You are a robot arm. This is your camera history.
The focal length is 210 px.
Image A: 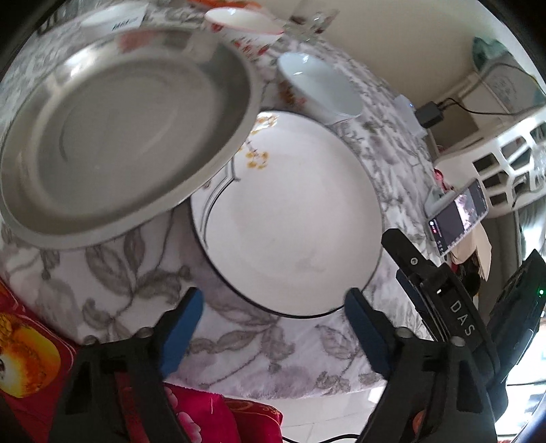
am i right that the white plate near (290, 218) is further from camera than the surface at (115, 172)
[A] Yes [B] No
A
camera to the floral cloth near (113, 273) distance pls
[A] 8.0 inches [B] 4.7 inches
B
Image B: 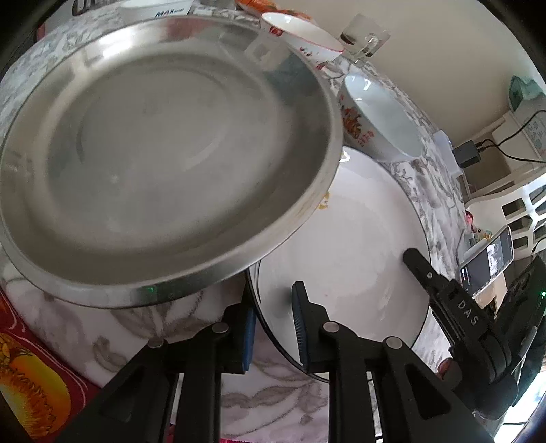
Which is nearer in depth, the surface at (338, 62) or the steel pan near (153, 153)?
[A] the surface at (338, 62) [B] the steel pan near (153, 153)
B
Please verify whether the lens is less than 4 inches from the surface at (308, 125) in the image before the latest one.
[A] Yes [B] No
B
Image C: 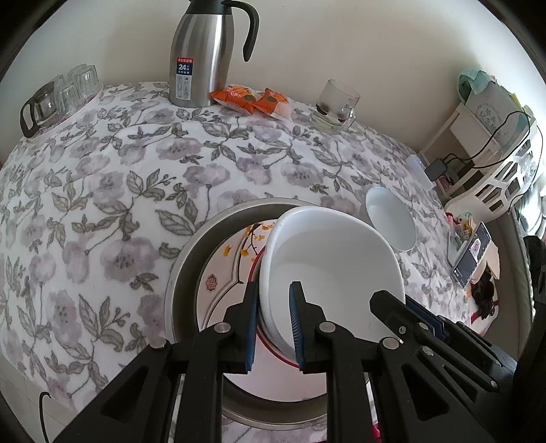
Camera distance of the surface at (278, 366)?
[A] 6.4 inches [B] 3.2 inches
A
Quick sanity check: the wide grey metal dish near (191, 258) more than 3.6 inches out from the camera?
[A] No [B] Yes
B
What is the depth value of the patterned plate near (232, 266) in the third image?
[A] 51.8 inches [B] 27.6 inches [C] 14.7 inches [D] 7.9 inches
D
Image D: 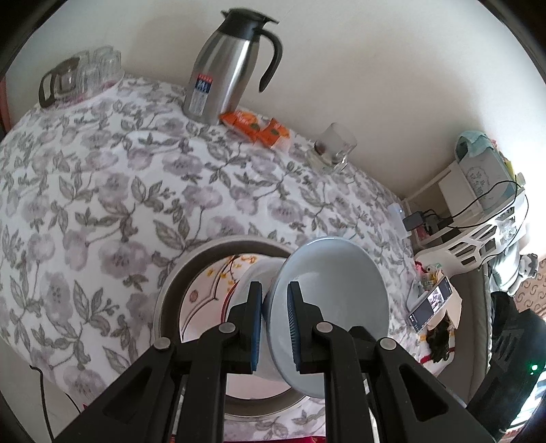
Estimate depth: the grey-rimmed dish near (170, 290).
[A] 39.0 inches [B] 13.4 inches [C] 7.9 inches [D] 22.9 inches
C
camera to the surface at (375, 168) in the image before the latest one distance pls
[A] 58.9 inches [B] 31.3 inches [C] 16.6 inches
C
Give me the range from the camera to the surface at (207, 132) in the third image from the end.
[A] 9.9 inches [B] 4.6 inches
B
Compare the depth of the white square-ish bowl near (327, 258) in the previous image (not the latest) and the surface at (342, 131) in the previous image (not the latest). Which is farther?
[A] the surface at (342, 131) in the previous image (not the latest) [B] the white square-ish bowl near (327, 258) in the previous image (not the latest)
A
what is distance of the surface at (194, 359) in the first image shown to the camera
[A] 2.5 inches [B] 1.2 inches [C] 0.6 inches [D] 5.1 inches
D
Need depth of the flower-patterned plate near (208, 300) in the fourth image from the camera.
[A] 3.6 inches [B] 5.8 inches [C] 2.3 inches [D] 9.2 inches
D
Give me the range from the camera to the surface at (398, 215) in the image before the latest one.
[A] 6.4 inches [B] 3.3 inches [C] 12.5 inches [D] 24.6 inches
C
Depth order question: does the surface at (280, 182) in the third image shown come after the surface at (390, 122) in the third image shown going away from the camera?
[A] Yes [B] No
B
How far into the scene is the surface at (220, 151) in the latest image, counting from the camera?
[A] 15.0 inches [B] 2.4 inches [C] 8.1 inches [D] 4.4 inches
A
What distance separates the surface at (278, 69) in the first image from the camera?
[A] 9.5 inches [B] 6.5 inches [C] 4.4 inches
B
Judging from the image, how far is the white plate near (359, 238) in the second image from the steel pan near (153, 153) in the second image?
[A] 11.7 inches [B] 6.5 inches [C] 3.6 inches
B
